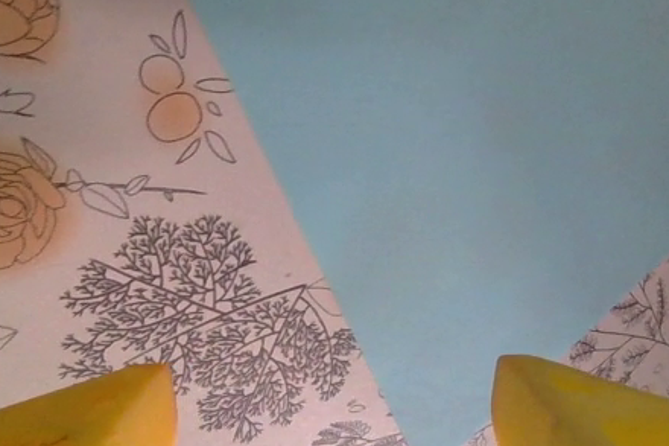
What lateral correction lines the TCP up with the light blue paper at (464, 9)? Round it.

4 centimetres to the right

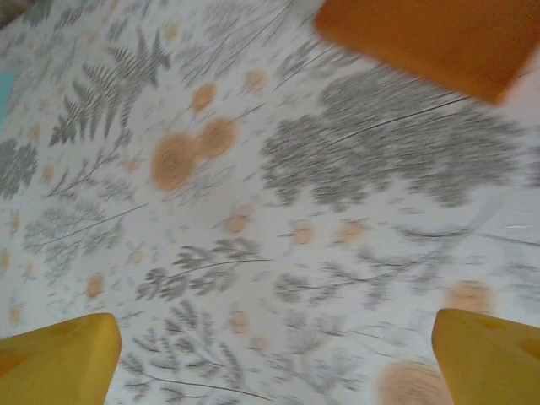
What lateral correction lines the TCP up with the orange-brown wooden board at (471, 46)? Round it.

10 centimetres to the right

